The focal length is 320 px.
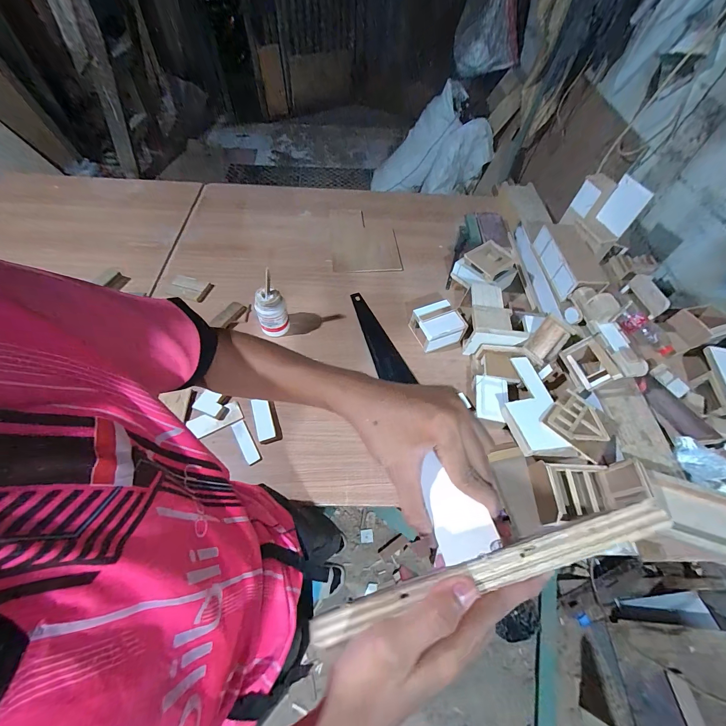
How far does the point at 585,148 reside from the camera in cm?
156.7

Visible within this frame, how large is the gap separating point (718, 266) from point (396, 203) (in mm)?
1138

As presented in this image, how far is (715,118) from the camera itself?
3.463 feet

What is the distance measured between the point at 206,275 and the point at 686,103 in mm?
1767

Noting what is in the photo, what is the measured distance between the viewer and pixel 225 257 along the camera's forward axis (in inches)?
43.38

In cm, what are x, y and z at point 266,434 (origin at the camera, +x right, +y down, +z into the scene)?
(-22.5, 16.8, 74.8)

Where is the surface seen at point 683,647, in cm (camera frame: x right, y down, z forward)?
(106.6, 94.7, 106.4)

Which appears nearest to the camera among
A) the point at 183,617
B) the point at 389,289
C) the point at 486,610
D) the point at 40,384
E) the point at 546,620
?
the point at 40,384

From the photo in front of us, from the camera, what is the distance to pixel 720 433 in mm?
746

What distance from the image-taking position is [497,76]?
2.020m

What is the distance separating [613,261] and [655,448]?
0.731m

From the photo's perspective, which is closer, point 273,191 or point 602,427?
point 602,427

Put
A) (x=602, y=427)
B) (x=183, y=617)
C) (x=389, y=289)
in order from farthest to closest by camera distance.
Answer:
(x=389, y=289)
(x=602, y=427)
(x=183, y=617)

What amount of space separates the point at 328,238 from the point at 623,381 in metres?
0.996

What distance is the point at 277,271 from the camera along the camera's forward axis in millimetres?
1056

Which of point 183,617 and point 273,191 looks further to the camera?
point 273,191

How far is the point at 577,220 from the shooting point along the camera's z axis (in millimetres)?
1086

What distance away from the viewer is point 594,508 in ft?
2.242

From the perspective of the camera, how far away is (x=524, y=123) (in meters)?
1.825

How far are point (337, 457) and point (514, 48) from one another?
2726 mm

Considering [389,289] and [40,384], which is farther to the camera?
[389,289]

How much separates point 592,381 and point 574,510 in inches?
11.34

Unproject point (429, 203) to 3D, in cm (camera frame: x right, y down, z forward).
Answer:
(26.9, -64.9, 130.3)
